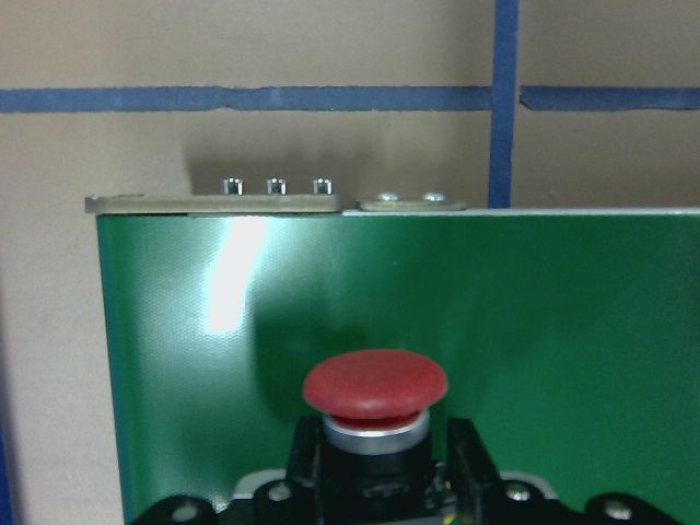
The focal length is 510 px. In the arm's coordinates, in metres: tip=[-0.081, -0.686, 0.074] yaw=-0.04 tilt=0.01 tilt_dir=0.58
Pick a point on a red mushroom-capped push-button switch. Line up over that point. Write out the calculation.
Red mushroom-capped push-button switch: at (376, 381)
Going straight down, the gripper lands at: (392, 446)
Offset right in the image ≈ -0.006 m
Offset up in the image ≈ 0.028 m
Image right, in the arm's axes = (cos(yaw), sin(yaw)) = (cos(-0.04), sin(-0.04)) = (0.999, -0.040)
Image up, in the arm's axes = (-sin(yaw), cos(yaw)) = (0.040, 0.999)
Move = offset right × image right + offset up × image up = -0.006 × (0.999, -0.040) + 0.028 × (0.040, 0.999) = (-0.005, 0.028) m
Target = tip + move = (-0.081, -0.686) + (-0.005, 0.028) = (-0.086, -0.658) m
Length of the move = √((-0.005)² + 0.028²) = 0.028 m
Lined up before moving (within 0.02 m)? 0.028 ≥ 0.02, so no
